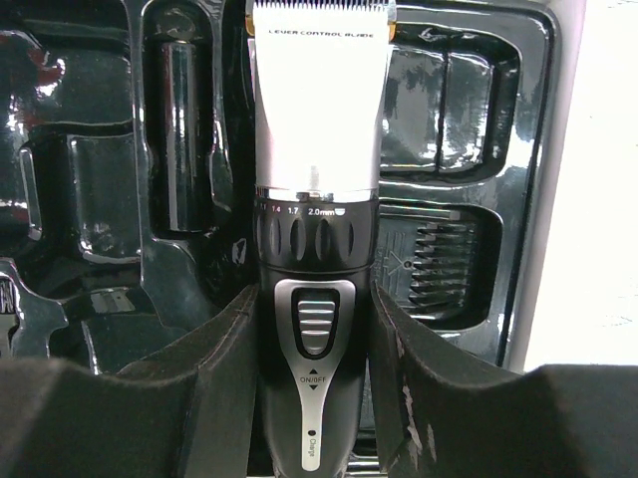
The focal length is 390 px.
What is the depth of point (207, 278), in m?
0.151
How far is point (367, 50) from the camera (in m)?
0.106
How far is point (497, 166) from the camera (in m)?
0.149
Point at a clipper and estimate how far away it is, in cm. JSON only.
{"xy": [320, 54], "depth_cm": 10.4}
